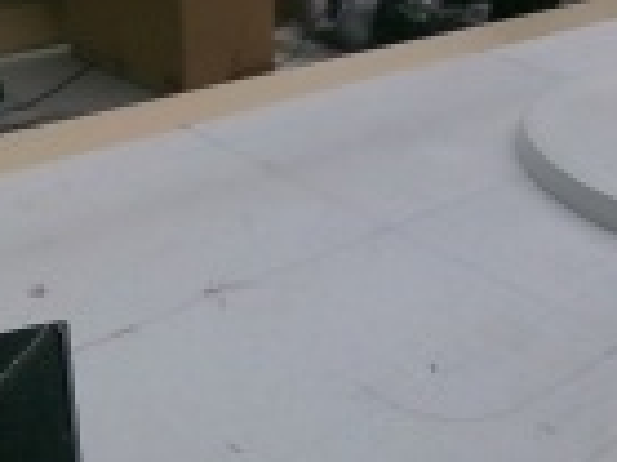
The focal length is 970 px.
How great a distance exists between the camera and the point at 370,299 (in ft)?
1.003

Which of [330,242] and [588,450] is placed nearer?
[588,450]

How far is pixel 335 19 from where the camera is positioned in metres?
2.548

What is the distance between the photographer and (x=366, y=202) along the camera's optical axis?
373 mm

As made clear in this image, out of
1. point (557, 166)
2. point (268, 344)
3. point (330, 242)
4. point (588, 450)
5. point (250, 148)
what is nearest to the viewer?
point (588, 450)

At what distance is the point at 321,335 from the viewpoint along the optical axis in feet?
0.942

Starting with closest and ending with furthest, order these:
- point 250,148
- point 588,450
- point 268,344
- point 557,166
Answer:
point 588,450
point 268,344
point 557,166
point 250,148

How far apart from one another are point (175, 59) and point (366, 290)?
6.760 ft

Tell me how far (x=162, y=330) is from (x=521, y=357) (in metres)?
0.106

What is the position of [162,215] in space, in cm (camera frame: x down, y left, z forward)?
(-0.5, 5.3, 35.8)

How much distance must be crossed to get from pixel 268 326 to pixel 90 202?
0.357ft

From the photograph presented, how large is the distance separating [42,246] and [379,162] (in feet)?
0.479

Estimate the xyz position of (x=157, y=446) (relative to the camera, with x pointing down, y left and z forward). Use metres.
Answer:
(0.054, 0.037, 0.239)

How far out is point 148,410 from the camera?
253 mm

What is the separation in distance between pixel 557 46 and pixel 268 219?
292 millimetres

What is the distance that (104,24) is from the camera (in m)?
2.470

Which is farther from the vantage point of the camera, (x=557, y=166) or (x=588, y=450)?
(x=557, y=166)

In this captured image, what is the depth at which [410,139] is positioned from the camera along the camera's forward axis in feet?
1.426

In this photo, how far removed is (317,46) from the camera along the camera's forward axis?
258.2 centimetres

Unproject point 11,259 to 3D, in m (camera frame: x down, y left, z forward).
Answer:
(0.010, 0.098, 0.325)

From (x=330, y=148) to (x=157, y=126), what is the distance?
0.082 metres

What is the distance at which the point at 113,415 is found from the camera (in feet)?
0.820
